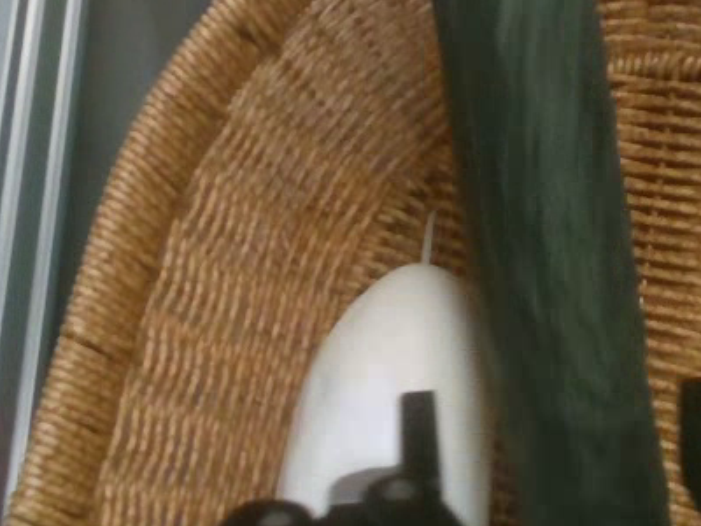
How much is the distance from the white radish at pixel column 386, row 374 to pixel column 346, row 56? Use inches. Answer in JSON. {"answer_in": 3.9}
Estimate how far pixel column 433, row 169 lies from pixel column 55, row 0 in the physical scene. Use inches. Answer in JSON. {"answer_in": 7.3}
How far is pixel column 258, row 330 to pixel column 174, row 421? Use inches. Answer in JSON. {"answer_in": 1.4}
Depth estimate for the white radish at pixel column 386, row 374, please. Use inches. Answer in JSON. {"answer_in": 10.5}
what is distance of pixel column 55, row 0 to the camera
Use inches. Answer in JSON. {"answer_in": 16.5}
How far is pixel column 344, row 274 located from pixel column 123, row 214? Use inches. Answer in JSON. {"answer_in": 2.7}
How far back from the lens is pixel column 258, row 330? Use inches. Answer in JSON. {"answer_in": 12.4}
